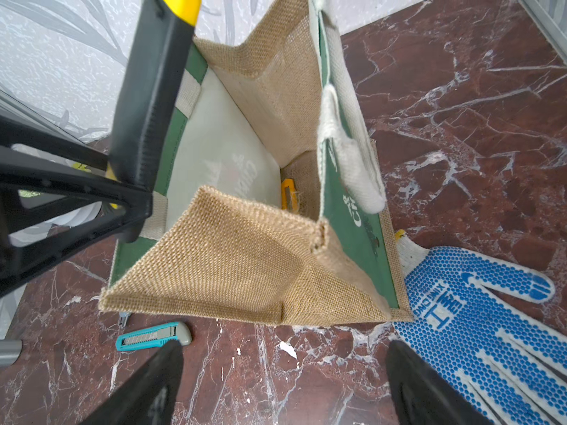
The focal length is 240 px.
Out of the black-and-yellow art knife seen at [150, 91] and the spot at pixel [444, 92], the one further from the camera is the spot at pixel [444, 92].
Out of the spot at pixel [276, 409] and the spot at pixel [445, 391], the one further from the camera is the spot at pixel [276, 409].
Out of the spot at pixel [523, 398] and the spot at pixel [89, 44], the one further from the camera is the spot at pixel [89, 44].
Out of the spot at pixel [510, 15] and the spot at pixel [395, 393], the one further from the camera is the spot at pixel [510, 15].
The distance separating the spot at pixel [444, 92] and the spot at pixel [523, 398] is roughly 14.5 inches.
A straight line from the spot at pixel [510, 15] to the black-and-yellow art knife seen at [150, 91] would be 21.7 inches long.
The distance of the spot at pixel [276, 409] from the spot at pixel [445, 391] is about 11.5 inches.
